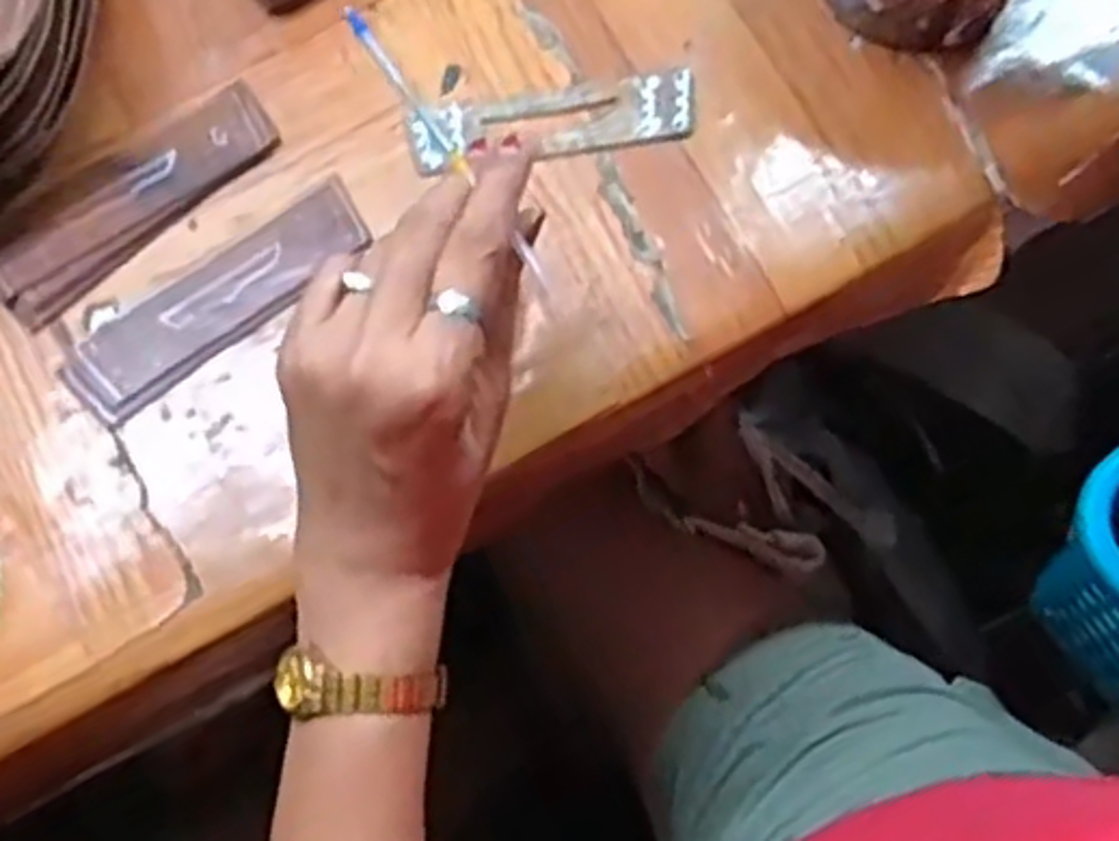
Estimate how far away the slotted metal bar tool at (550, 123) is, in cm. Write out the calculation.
Opposite edges: (408, 141), (696, 100)
Actual size parallel to the image plane ≈ 11.2 cm
Size in pixels = √((696 - 408)² + (141 - 100)²) = 291 px
Focal length ≈ 1220 px
Distance from the camera = focal length × actual size / size in pixels = 1220 × 11.2 / 291 = 47.0 cm
